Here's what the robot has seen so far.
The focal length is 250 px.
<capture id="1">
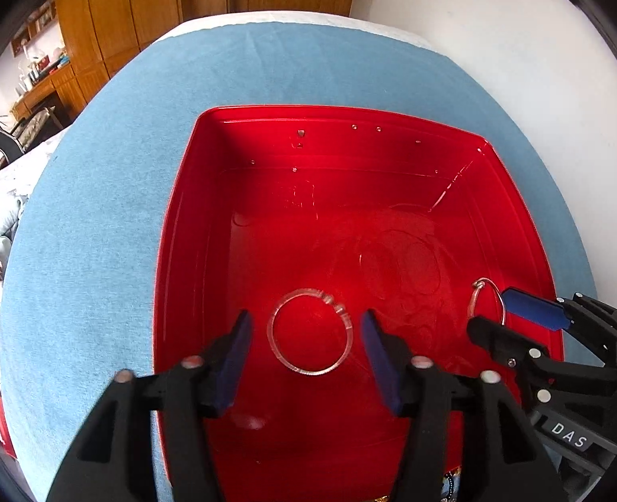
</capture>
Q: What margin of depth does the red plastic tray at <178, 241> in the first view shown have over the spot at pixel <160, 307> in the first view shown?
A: 1.0 in
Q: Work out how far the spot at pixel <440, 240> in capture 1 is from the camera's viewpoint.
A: 7.7 in
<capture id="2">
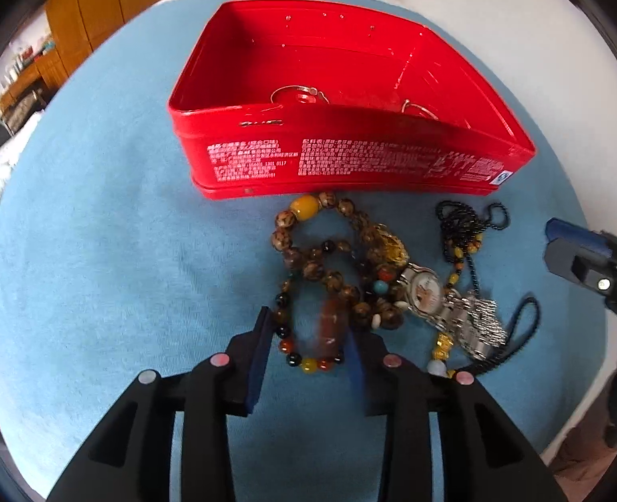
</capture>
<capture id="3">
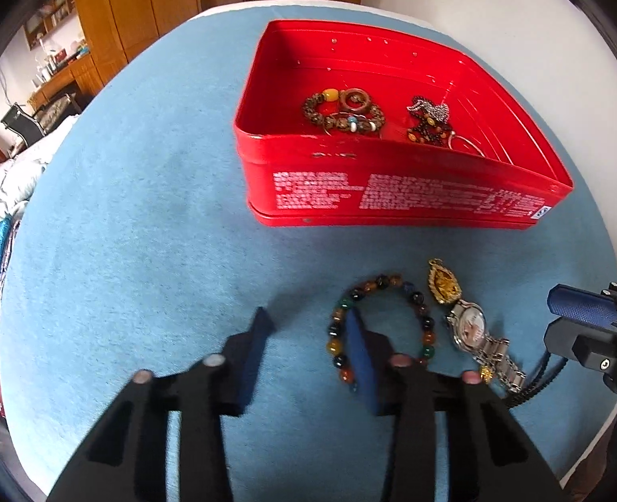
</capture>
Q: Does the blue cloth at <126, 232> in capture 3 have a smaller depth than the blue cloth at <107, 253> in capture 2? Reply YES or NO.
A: NO
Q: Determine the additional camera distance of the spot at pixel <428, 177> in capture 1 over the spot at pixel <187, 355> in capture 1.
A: 4.4 in
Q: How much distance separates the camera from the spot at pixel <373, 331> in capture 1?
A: 3.9 in
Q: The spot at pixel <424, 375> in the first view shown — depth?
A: 2.6 in
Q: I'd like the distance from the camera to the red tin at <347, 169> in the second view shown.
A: 5.0 in
